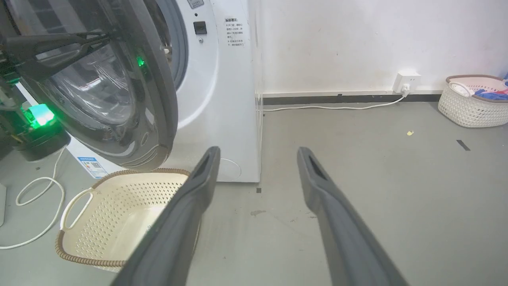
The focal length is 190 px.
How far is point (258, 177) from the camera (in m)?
0.626
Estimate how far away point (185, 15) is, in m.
0.355
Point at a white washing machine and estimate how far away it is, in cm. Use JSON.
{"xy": [179, 53], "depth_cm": 39.9}
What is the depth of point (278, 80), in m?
0.969
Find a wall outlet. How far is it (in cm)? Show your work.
Position in the image: (408, 76)
Endpoints: (395, 81), (420, 81)
Size in pixels = 420 - 395 = 25 px
Actual size ≈ 11.1 cm
Depth = focal length × actual size / size in pixels = 190 × 11.1 / 25 = 84.4 cm
